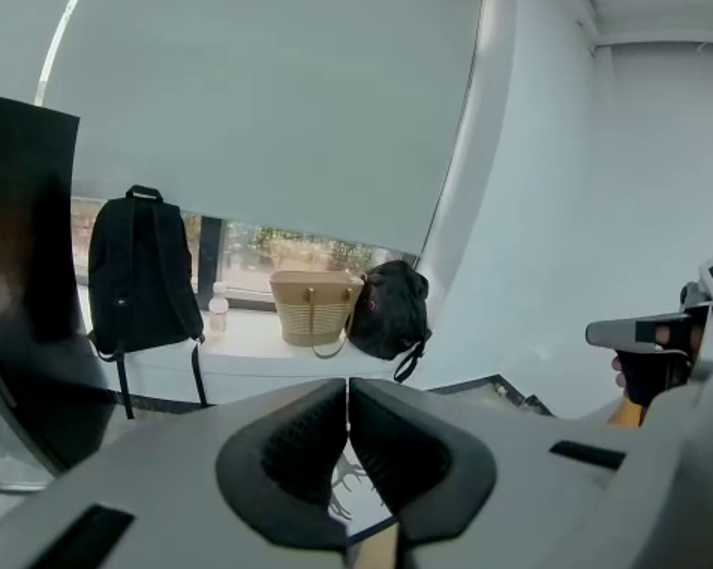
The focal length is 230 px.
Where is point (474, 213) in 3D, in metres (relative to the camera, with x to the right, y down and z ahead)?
(0.482, -0.284, 0.845)

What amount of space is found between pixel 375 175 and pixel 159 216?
2.570ft

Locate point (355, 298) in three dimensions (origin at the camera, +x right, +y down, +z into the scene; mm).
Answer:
(-3, 56, 882)

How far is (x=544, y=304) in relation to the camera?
1353mm

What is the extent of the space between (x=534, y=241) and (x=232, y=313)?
1533 mm

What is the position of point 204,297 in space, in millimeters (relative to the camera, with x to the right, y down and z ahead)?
(-629, 61, 836)

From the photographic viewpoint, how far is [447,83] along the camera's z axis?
762mm

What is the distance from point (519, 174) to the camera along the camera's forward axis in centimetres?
82.2

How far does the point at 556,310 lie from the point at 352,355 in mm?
1463

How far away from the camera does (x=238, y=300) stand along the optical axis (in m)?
0.948

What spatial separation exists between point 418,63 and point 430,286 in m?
0.994

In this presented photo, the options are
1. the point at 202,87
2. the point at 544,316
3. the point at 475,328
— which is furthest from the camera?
the point at 544,316

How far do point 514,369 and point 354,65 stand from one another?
212.3 centimetres

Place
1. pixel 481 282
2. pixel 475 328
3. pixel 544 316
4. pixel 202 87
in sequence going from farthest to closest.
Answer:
pixel 544 316 → pixel 475 328 → pixel 481 282 → pixel 202 87

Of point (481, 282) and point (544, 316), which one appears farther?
point (544, 316)

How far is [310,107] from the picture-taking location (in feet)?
2.145

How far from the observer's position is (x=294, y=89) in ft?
1.993

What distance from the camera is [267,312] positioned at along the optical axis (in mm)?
1005

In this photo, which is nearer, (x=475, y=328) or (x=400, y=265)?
(x=400, y=265)

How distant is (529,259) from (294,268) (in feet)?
4.247

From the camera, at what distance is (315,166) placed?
0.751 metres

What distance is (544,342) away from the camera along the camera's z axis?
134.3cm
